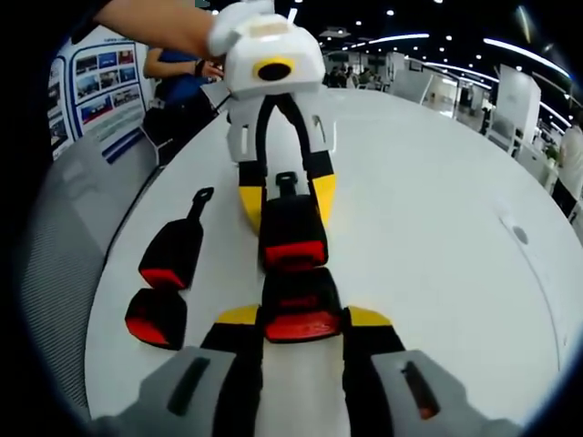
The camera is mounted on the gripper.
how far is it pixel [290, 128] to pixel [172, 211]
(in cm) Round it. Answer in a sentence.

Measured in 3D, the distance from pixel [290, 128] to pixel [172, 211] is 33 cm.

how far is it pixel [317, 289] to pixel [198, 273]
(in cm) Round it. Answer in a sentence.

Measured in 3D, the distance from pixel [317, 289] to pixel [198, 273] is 11 cm.

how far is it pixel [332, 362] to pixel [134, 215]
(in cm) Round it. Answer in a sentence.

Measured in 3D, the distance from pixel [332, 362] to pixel [134, 215] is 34 cm.

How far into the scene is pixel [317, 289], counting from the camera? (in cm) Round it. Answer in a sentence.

Seen from the camera, pixel [317, 289] lies at a depth of 11 cm.

